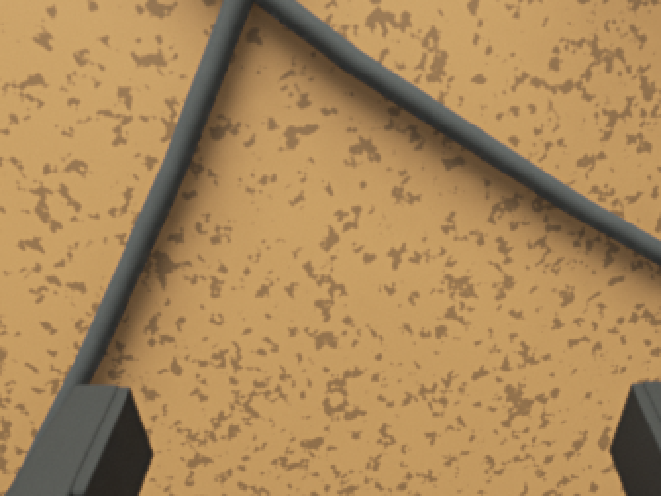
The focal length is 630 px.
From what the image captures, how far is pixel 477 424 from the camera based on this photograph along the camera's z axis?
17.7 centimetres

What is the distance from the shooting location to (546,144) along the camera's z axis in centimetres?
15.9

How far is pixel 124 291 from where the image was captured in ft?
0.519

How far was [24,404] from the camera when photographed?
0.170m

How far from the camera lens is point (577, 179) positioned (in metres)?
0.161

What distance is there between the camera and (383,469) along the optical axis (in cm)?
17.9

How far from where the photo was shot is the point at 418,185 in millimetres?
160

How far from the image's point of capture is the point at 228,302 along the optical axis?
0.166m
